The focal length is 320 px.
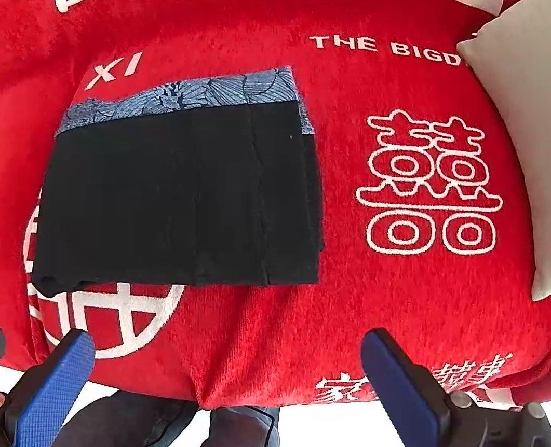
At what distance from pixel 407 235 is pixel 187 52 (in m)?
0.369

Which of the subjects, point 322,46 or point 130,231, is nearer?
point 130,231

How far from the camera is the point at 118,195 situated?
10.58 inches

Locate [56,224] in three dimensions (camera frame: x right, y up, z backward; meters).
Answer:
(-0.215, 0.002, -0.264)

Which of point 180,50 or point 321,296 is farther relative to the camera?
point 180,50

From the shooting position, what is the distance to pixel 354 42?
1.265ft

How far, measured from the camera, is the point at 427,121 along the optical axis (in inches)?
13.69

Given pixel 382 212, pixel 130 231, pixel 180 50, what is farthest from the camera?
pixel 180 50

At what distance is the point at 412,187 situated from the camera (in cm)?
32.5

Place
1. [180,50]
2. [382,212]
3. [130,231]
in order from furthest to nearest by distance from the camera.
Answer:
[180,50]
[382,212]
[130,231]

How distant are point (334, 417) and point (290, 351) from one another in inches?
23.55

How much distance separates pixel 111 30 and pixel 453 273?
1.835 feet

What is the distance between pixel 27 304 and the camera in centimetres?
33.7

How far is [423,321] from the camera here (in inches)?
11.89

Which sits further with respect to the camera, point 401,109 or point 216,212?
point 401,109

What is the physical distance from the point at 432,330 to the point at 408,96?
0.275 metres

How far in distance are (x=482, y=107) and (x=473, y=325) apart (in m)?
0.282

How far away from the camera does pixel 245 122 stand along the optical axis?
0.274m

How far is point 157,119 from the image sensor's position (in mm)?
279

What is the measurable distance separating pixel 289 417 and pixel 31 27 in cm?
101.1

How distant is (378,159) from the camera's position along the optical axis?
33.4 centimetres

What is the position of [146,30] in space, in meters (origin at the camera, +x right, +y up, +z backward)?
(-0.181, 0.297, -0.392)

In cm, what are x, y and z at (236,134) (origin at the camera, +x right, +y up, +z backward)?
(-3.3, 7.8, -27.4)
